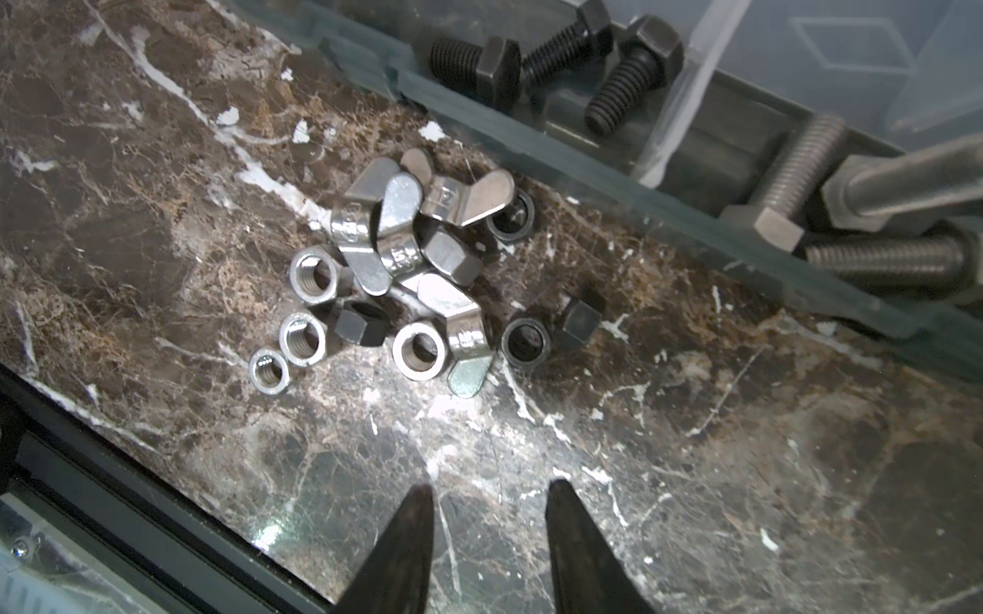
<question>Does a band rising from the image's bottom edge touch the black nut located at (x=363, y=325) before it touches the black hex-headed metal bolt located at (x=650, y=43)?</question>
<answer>yes</answer>
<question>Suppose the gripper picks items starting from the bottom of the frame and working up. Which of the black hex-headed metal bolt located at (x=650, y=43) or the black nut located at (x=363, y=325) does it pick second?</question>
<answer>the black hex-headed metal bolt</answer>
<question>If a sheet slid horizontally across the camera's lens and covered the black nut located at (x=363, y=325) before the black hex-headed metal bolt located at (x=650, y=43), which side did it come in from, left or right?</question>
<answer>left</answer>
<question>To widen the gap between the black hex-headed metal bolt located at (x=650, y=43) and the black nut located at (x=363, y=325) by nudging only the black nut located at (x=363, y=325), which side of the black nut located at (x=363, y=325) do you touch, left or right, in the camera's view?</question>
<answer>right</answer>
